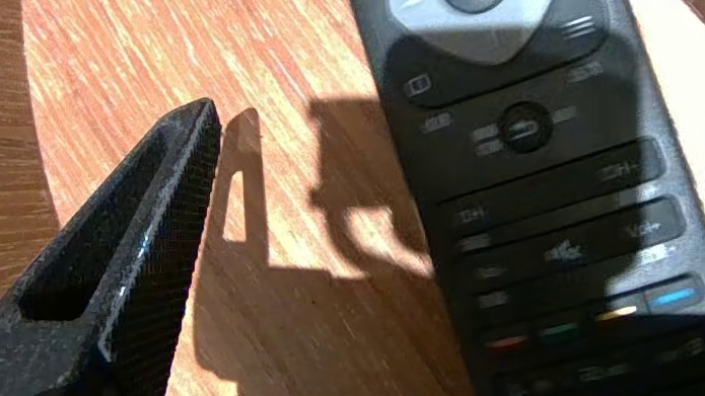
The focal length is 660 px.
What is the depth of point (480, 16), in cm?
11.5
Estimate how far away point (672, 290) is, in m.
0.106
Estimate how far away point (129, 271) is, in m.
0.079
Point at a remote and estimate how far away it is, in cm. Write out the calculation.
Pixel: (514, 123)
Endpoints: (405, 176), (659, 92)
Size in pixels = sqrt((659 - 405)**2 + (176 - 92)**2) = 268 px
Physical size ~ 4.5 cm
Depth = focal length * physical size / size in pixels = 660 * 4.5 / 268 = 11.1 cm
